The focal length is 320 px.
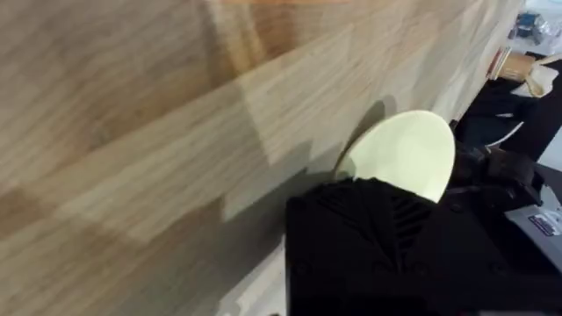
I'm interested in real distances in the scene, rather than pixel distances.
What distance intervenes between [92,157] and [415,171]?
0.198 metres

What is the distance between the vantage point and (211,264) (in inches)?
5.06

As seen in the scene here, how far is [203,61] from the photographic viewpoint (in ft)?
0.271

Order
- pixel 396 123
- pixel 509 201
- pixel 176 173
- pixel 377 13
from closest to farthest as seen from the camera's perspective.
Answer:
pixel 176 173 < pixel 377 13 < pixel 396 123 < pixel 509 201

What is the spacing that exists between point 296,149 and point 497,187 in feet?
1.494

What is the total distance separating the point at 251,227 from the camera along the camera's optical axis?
0.468ft

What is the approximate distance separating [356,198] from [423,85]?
0.615 feet

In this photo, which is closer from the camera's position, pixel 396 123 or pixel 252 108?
pixel 252 108

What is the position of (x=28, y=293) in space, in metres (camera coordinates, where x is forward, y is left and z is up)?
(0.071, 0.056, -0.030)

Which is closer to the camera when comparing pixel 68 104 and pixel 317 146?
pixel 68 104

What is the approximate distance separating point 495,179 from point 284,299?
417 mm

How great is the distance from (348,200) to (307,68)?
0.226ft

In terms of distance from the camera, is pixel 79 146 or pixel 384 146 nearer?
pixel 79 146

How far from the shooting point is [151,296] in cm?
10.7

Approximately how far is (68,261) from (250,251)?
0.087 meters

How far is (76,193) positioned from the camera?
7.0 cm

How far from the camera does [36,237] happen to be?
67 millimetres

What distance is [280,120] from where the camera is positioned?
4.90 inches

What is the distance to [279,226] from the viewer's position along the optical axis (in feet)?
0.548

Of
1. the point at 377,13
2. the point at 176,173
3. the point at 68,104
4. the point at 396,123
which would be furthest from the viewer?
the point at 396,123

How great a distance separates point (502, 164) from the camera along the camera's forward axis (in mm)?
499

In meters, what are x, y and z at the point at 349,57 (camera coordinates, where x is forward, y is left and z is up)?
(0.148, -0.033, 0.048)

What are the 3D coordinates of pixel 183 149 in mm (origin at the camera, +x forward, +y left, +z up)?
(90, 27, 3)
